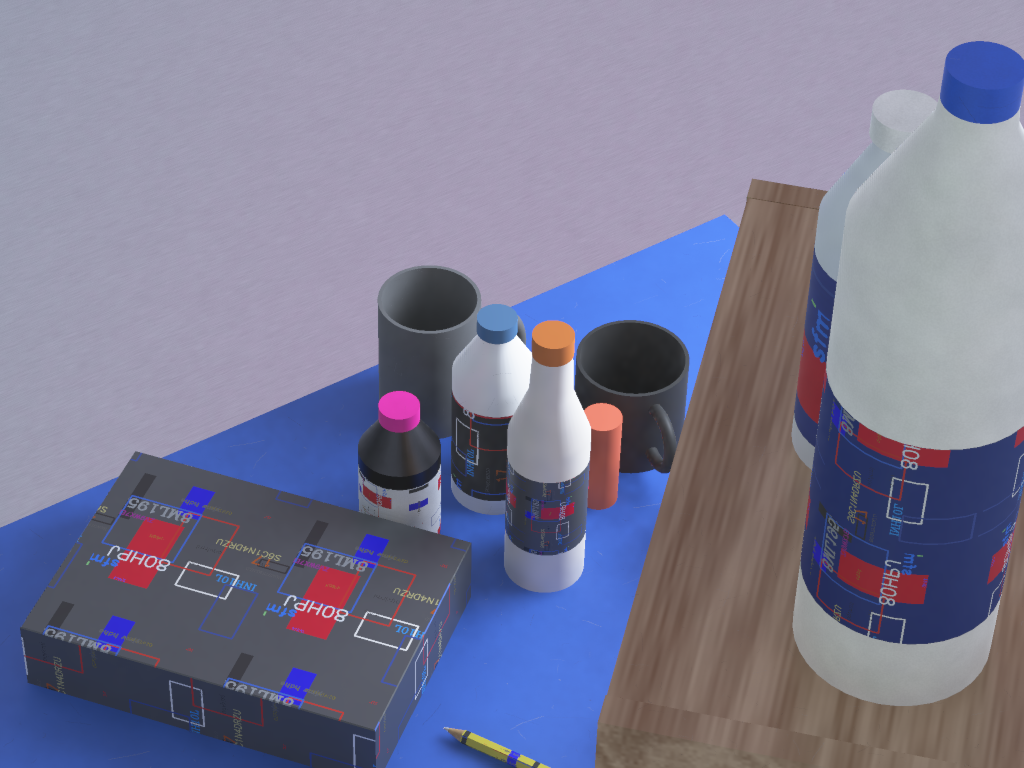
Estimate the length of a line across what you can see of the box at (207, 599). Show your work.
Real size: about 27.7 cm
Edges: (65, 558), (435, 667)
Apparent size = sqrt((435 - 65)^2 + (667 - 558)^2) = 386 px
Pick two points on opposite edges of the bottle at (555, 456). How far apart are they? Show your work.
Real size: about 5.9 cm
Edges: (507, 455), (589, 457)
Apparent size = sqrt((589 - 507)^2 + (457 - 455)^2) = 82 px
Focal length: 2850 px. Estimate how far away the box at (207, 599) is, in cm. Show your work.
Distance = focal length * real size / apparent size = 2850 * 27.7 / 386 = 204.5 cm
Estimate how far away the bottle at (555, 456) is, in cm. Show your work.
Distance = focal length * real size / apparent size = 2850 * 5.9 / 82 = 205.1 cm
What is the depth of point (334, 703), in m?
1.95
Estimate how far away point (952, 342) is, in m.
1.09
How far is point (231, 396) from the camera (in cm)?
322.4
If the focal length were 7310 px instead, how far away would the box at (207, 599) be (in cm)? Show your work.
Distance = focal length * real size / apparent size = 7310 * 27.7 / 386 = 524.6 cm
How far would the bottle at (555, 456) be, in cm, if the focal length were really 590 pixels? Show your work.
Distance = focal length * real size / apparent size = 590 * 5.9 / 82 = 42.5 cm
